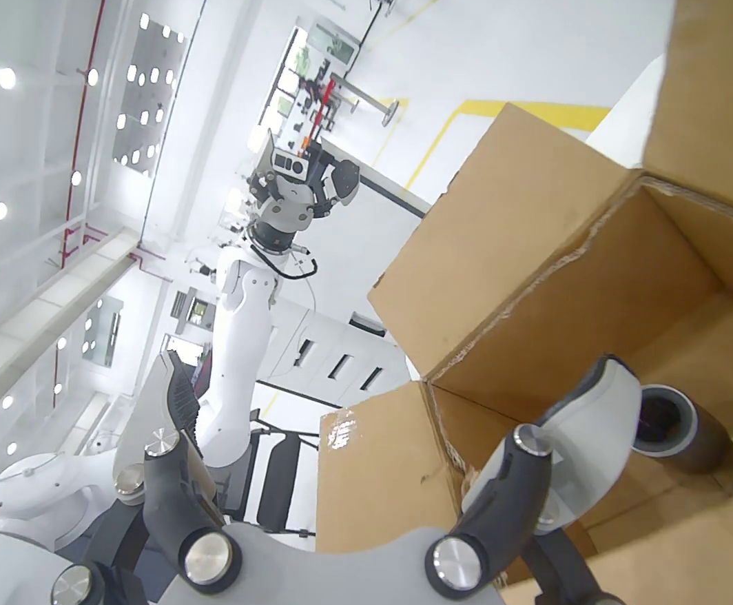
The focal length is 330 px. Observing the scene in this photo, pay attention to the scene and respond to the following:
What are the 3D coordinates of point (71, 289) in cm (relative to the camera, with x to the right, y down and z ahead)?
(-403.6, -15.6, 421.3)

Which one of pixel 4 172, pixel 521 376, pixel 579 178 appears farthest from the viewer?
pixel 4 172

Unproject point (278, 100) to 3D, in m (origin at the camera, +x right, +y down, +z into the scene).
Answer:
(-1.209, -2.755, 4.572)

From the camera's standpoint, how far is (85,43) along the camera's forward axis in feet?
11.69

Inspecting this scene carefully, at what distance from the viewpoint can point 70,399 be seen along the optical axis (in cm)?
473.2

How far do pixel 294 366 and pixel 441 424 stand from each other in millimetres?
765

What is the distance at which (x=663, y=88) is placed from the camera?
18.7 cm

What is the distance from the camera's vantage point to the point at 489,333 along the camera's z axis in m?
0.29

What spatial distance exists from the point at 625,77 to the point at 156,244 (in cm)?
604.6

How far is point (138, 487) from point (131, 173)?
246.87 inches

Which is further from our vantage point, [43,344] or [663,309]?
[43,344]

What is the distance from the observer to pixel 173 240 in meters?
5.34

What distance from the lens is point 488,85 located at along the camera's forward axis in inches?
85.95

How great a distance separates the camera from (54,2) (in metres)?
2.95

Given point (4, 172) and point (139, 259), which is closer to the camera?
point (4, 172)

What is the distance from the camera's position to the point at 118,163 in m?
4.75

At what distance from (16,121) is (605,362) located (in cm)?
519.2

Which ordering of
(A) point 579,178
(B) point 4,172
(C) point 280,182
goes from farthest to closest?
(B) point 4,172
(C) point 280,182
(A) point 579,178

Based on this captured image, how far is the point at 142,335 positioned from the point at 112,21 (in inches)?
167.75

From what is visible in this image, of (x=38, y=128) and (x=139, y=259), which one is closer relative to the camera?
(x=38, y=128)

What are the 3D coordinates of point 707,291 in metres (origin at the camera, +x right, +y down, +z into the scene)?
(0.274, -0.008, 0.276)

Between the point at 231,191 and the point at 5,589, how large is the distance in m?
5.55

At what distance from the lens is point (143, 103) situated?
4.44 m
